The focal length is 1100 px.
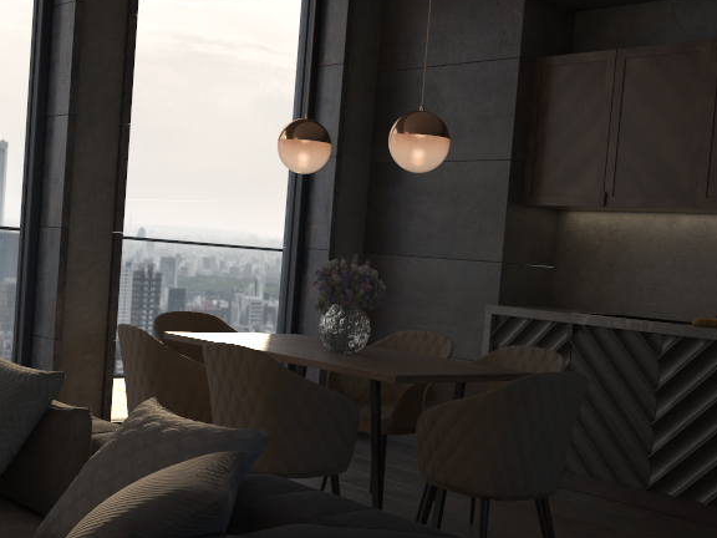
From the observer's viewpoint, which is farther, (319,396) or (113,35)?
(113,35)

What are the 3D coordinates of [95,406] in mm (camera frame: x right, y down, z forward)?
(-1471, 769, 6062)

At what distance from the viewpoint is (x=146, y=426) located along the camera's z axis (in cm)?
275

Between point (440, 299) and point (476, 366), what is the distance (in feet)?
8.14

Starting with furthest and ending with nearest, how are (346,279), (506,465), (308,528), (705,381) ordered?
(705,381) → (346,279) → (506,465) → (308,528)

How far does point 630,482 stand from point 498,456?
7.56 ft

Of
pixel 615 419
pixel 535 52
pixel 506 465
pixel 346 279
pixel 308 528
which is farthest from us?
pixel 535 52

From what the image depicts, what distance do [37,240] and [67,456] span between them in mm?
3266

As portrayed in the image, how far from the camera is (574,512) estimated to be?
5404mm

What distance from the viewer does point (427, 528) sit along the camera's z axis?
2397 mm

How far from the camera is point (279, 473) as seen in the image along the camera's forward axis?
3.74m

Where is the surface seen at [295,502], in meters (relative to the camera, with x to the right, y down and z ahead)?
(-0.14, 0.54, 2.50)

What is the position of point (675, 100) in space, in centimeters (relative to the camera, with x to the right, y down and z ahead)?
(166, -88, 590)

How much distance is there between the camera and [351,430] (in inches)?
153

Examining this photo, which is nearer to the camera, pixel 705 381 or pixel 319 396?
pixel 319 396

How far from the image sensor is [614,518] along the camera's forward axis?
5.34m

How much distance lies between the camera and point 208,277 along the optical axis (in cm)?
686

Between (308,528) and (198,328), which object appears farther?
(198,328)

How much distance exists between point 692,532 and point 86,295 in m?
3.36

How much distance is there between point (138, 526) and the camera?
206cm

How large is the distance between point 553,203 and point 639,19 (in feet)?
3.85

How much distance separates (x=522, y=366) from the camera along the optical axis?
4846mm

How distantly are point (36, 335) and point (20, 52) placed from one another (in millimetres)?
1536
